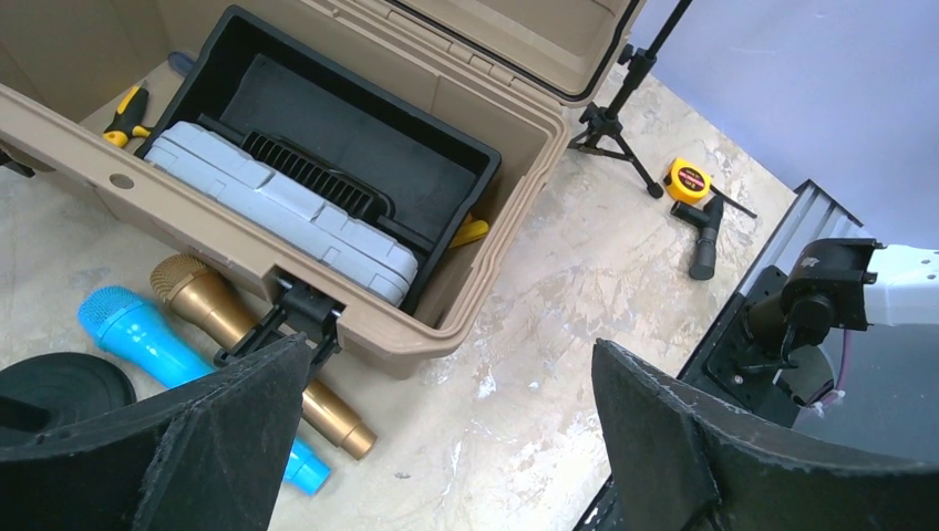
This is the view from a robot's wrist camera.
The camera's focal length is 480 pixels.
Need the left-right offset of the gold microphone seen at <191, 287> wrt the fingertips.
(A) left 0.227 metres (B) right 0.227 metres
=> (A)
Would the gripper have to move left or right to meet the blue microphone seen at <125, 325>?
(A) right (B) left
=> (B)
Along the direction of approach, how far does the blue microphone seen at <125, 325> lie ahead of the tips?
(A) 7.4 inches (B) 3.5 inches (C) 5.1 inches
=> (C)
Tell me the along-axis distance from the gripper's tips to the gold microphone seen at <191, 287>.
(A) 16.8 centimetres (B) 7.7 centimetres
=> (A)
